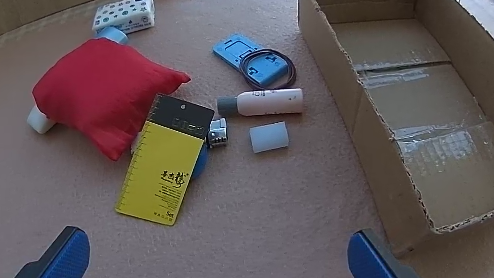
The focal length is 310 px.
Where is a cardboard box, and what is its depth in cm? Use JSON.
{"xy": [456, 142], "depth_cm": 20.5}
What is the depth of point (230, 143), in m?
0.246
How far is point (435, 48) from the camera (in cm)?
26.3
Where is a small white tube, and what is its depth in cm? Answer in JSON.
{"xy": [39, 121], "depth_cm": 27.3}
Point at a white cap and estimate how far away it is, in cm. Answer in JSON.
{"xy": [267, 137], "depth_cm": 23.1}
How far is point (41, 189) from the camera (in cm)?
24.9
